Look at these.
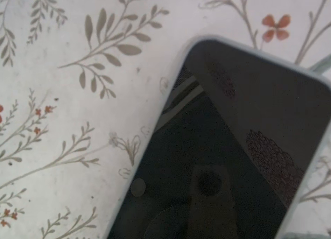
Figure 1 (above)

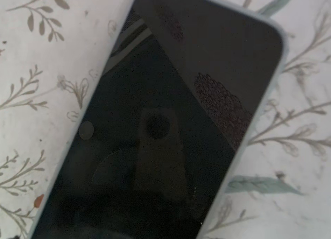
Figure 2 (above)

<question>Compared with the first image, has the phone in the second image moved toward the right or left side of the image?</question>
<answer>Left.</answer>
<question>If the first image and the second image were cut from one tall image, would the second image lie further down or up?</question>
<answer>Down.</answer>
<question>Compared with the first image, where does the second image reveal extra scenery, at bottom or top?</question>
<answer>Bottom.</answer>
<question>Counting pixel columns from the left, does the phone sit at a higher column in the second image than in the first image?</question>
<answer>No.</answer>
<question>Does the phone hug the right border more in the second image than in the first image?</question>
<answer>No.</answer>
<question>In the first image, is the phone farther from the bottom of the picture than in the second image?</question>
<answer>No.</answer>
